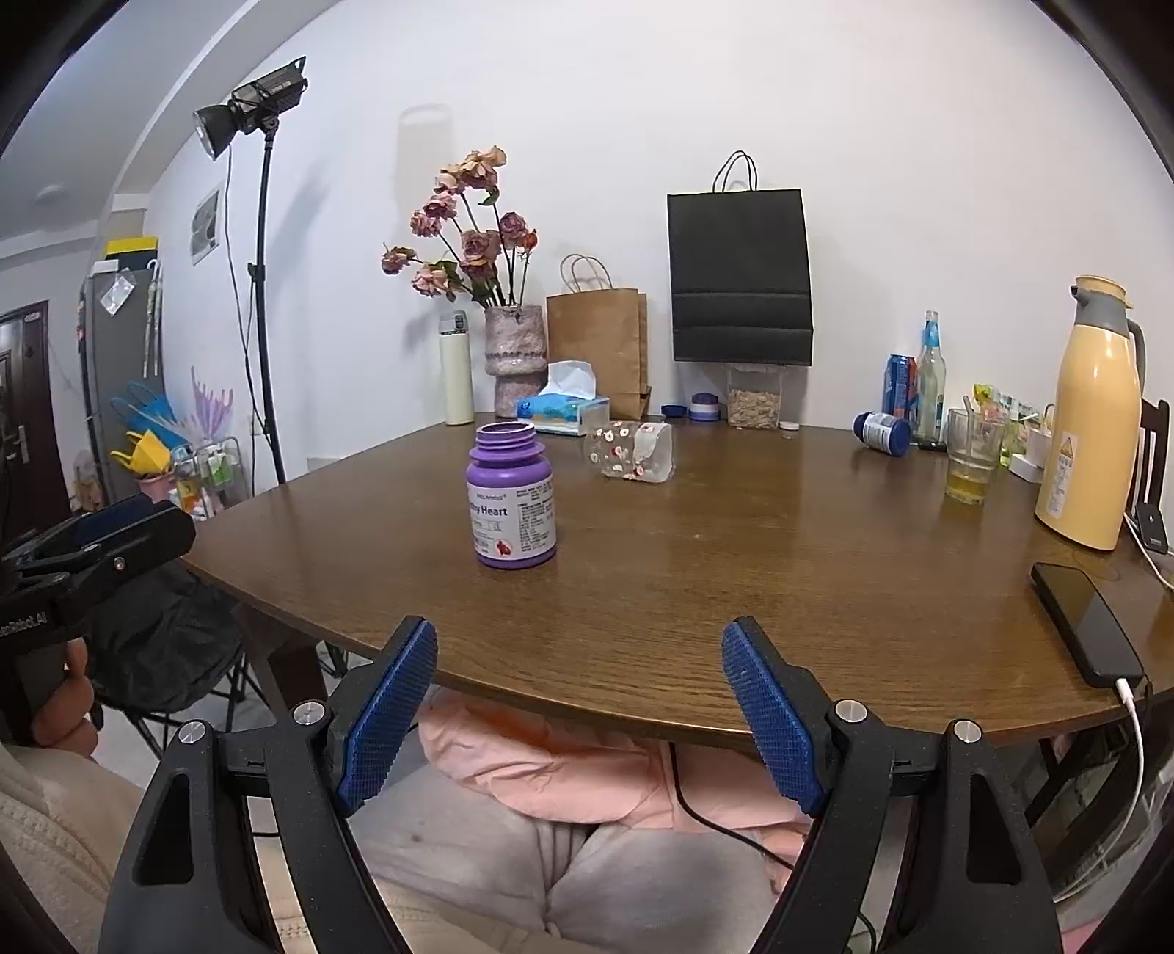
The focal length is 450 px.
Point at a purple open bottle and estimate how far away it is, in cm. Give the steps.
Location: (512, 503)
Endpoints: (467, 498), (553, 491)
Apparent size = √((553 − 467)² + (498 − 491)²) = 86 px
True size ≈ 6.1 cm
Depth = focal length × true size ÷ apparent size = 450 × 6.1 ÷ 86 = 31.9 cm
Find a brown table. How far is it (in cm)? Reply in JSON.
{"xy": [771, 558], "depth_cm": 32.2}
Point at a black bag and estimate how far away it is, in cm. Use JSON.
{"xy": [739, 276], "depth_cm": 67.0}
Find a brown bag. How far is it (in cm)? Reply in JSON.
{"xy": [596, 346], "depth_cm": 86.6}
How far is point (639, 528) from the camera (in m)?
0.387
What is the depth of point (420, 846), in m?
0.240
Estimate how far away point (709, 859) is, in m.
0.229
